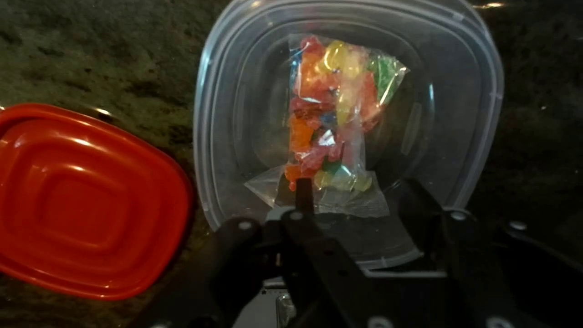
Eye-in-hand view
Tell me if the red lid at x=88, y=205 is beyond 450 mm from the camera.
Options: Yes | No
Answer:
No
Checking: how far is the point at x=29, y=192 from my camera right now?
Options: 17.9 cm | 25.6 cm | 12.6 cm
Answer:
25.6 cm
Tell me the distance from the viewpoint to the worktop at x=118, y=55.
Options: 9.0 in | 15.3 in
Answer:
9.0 in
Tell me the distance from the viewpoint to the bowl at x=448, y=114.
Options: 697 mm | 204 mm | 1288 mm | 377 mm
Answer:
204 mm
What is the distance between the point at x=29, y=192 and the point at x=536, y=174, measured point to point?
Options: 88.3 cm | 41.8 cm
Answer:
41.8 cm
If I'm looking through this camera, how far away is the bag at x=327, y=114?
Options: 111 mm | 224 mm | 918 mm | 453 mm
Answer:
224 mm
